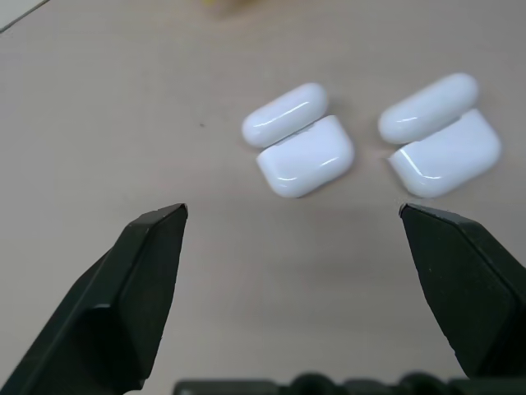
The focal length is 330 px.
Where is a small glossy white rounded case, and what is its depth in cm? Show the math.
Location: (302, 162)
Edge pixels: (267, 181), (348, 137)
Span in pixels = sqrt((348 - 267)^2 + (181 - 137)^2) = 92 px
Real span: about 4.8 cm
Depth = focal length * real span / span in pixels = 330 * 4.8 / 92 = 17.2 cm
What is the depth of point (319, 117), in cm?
17.3
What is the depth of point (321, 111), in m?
0.172
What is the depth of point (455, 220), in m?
0.079
